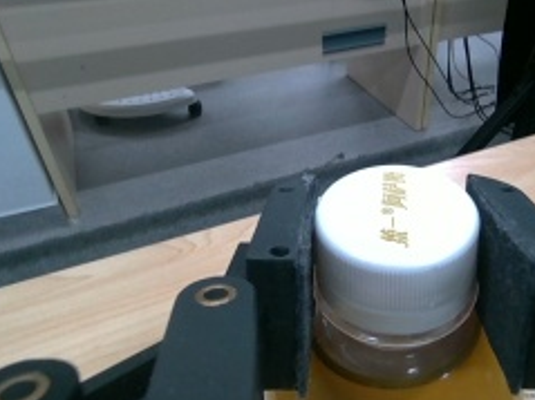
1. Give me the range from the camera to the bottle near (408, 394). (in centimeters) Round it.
9 centimeters
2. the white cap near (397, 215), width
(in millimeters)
28 millimeters
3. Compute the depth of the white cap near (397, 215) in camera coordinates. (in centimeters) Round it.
9 centimeters
